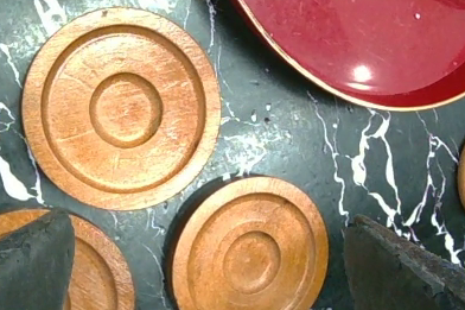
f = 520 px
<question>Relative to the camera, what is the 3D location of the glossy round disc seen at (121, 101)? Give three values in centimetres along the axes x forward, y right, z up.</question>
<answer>(28.1, -5.1, 3.2)</answer>
